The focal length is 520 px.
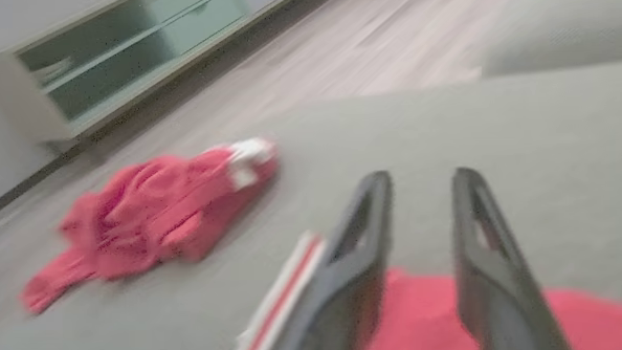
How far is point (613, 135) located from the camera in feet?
0.88

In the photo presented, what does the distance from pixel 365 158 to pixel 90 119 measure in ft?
6.37

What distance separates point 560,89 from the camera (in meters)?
0.35

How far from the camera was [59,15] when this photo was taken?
7.874ft

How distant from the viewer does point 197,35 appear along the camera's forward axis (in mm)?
2426

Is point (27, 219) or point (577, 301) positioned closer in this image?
point (577, 301)

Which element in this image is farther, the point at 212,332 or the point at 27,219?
the point at 27,219

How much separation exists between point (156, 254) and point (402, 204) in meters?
0.19

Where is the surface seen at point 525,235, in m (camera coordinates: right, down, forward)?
(0.103, 0.030, 0.239)

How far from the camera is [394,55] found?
1.73 m

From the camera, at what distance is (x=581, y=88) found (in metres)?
0.33

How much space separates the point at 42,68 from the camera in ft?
6.89

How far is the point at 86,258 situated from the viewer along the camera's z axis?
462mm

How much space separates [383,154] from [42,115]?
6.684 ft

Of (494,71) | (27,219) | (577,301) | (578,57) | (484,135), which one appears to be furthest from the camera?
(27,219)

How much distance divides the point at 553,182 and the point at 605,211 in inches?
1.52

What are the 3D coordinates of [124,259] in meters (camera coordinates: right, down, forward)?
(-0.134, 0.061, 0.414)

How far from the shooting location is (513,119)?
33.8cm

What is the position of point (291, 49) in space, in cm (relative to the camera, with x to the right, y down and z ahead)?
(-8.5, -57.3, 238.7)

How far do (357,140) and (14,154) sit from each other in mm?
2247

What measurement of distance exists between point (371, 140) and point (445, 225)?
0.15 meters

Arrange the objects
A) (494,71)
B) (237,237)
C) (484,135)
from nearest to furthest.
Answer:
1. (484,135)
2. (237,237)
3. (494,71)

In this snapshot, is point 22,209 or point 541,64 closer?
point 541,64
